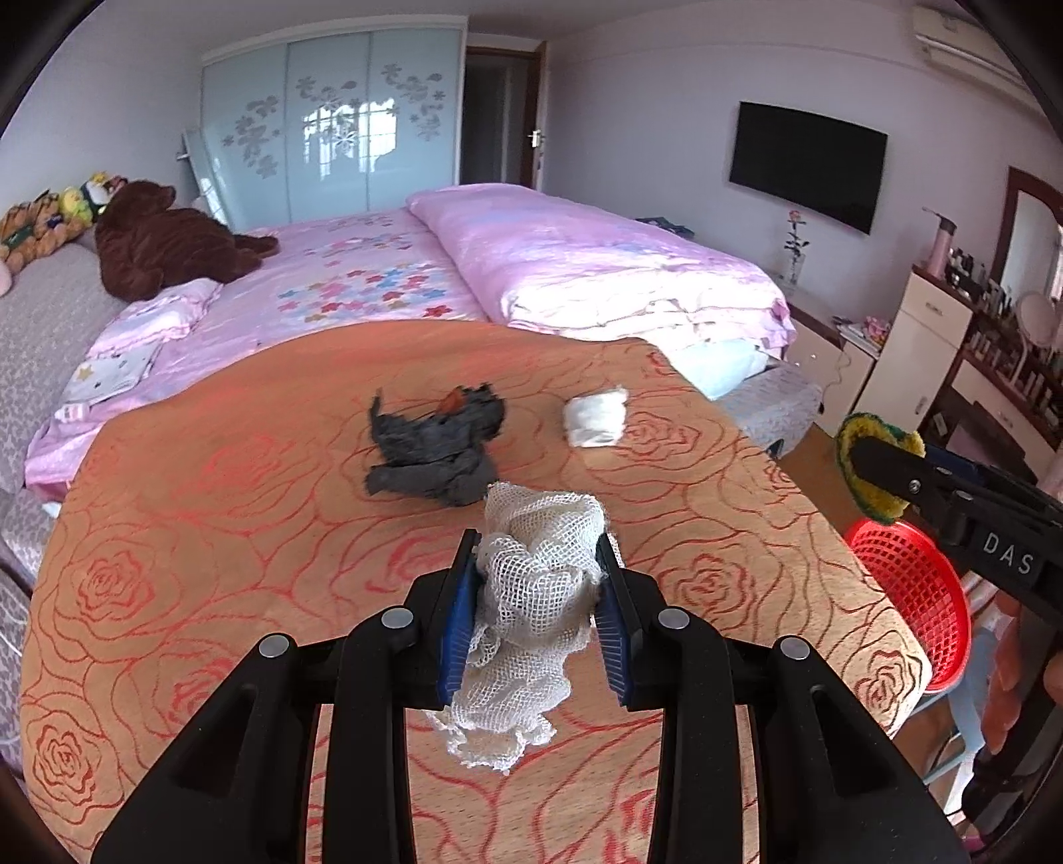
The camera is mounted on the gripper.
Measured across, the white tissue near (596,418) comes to four centimetres.
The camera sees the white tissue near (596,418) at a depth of twenty-eight centimetres.
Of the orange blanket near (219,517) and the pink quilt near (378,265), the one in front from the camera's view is the orange blanket.
